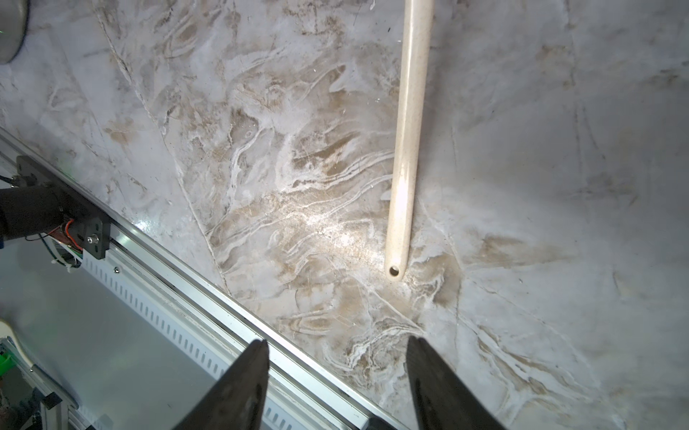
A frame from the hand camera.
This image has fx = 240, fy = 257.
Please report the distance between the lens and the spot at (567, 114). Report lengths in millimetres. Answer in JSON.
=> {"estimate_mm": 152}
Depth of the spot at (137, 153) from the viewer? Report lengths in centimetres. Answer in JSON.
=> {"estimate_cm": 29.1}
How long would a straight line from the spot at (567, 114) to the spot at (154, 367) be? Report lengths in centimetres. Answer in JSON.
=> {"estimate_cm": 56.4}
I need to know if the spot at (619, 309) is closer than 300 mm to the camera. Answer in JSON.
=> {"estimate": true}
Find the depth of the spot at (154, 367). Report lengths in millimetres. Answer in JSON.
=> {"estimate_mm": 377}
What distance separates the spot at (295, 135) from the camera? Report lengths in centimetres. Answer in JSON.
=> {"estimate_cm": 21.7}
